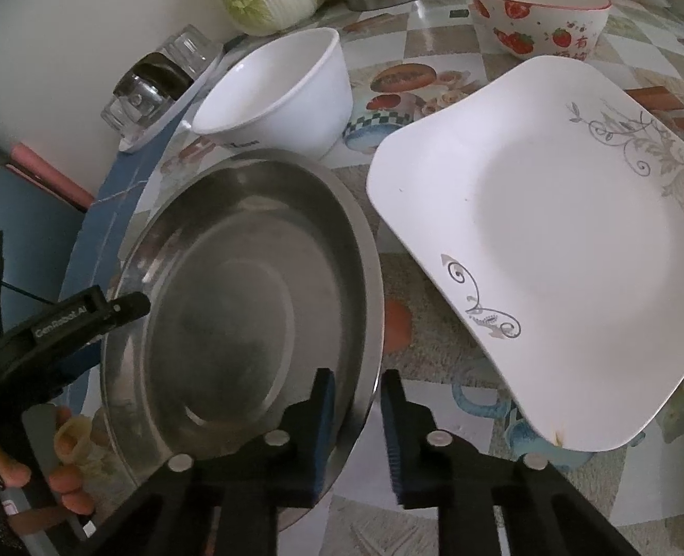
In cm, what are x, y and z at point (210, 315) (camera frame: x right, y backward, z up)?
(-8.6, -19.3, -2.4)

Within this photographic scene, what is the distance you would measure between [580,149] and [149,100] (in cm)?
56.0

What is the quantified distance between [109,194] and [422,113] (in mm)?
511

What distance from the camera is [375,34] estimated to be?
0.257 meters

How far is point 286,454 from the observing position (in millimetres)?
71

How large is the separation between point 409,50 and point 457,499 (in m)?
0.303

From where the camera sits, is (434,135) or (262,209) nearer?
(434,135)

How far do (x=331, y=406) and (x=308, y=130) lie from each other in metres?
0.160

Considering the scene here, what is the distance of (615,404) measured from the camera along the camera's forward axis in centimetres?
7.2

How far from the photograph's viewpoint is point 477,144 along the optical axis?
0.147 meters

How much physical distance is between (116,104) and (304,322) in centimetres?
55.9

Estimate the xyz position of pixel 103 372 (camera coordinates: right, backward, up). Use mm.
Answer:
(-183, -182, -68)

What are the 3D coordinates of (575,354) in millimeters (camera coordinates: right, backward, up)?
(90, -96, -28)

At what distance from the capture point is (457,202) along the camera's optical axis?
0.468ft

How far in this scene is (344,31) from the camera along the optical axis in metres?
0.287

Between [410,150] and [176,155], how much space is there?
30.8cm

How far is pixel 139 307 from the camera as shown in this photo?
0.195 metres

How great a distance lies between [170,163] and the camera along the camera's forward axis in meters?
0.325

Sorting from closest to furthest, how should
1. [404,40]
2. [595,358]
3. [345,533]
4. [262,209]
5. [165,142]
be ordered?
[595,358] < [345,533] < [262,209] < [404,40] < [165,142]

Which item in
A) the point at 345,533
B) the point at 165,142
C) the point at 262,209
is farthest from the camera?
the point at 165,142

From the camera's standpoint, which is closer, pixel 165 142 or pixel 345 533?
pixel 345 533

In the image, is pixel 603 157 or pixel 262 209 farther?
pixel 262 209

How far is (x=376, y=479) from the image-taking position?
0.120m
